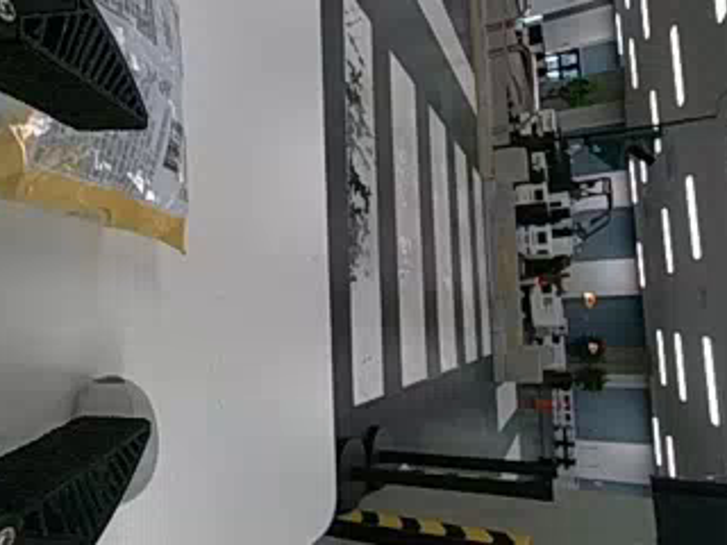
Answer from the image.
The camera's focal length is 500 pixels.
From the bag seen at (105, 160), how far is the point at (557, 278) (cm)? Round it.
That's roughly 974 cm.
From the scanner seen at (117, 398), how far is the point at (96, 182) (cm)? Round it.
That's roughly 13 cm.
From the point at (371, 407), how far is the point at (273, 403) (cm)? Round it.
That's roughly 225 cm.
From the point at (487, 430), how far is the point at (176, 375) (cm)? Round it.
That's roughly 577 cm.
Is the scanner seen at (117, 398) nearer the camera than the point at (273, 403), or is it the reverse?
The closer one is the scanner seen at (117, 398).
